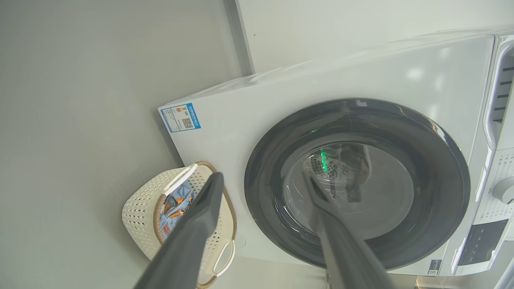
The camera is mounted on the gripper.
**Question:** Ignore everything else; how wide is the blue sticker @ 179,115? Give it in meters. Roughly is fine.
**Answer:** About 0.06 meters.

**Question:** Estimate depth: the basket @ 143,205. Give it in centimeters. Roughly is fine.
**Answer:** About 40 centimeters.

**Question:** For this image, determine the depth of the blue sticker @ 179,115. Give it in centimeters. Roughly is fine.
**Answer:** It's roughly 50 centimeters from the lens.

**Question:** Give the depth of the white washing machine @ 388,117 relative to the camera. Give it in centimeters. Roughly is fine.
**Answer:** Looks like 34 centimeters.

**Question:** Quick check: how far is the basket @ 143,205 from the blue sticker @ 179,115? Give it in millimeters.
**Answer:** My estimate is 221 millimeters.

